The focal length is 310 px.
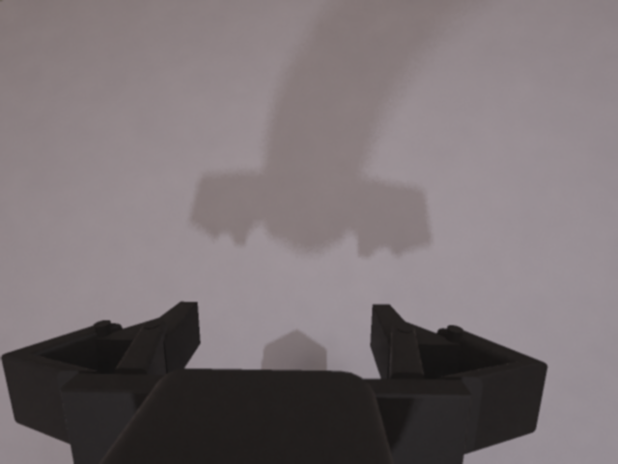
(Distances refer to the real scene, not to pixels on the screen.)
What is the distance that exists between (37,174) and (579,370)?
0.385 meters

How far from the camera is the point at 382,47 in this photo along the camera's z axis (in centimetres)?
31.0

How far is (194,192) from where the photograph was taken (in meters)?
0.226

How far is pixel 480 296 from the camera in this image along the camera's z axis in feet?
0.541

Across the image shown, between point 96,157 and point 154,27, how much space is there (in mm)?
233

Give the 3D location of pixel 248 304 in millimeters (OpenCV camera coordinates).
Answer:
(-34, 41, 175)

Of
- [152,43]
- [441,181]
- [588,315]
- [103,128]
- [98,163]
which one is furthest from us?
[152,43]

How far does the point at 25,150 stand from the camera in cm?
27.5

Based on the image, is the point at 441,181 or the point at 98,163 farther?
the point at 98,163

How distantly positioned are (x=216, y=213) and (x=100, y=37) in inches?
13.84

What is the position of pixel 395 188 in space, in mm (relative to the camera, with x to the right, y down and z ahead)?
(59, -30, 211)

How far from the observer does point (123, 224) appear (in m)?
0.217

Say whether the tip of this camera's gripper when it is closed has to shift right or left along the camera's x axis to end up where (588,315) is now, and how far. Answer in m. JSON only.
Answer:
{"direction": "right", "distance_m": 0.150}

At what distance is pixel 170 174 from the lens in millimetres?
240

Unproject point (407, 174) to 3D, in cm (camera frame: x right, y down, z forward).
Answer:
(6.9, -4.0, 21.6)

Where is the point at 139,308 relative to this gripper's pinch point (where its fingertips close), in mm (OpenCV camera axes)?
(-90, 10, 62)

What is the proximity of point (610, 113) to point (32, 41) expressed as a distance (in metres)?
0.632

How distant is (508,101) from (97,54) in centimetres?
43.9

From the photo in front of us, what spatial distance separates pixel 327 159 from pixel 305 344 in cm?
13.5

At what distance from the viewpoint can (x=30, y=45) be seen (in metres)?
0.394

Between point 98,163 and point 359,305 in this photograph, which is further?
point 98,163

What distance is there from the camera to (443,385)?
0.231 ft

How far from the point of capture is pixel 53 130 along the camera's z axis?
0.944 ft

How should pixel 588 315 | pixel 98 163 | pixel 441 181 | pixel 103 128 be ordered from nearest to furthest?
pixel 588 315 < pixel 441 181 < pixel 98 163 < pixel 103 128

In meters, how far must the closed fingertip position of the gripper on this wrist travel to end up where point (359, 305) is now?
0.063

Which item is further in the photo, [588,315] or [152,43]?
[152,43]
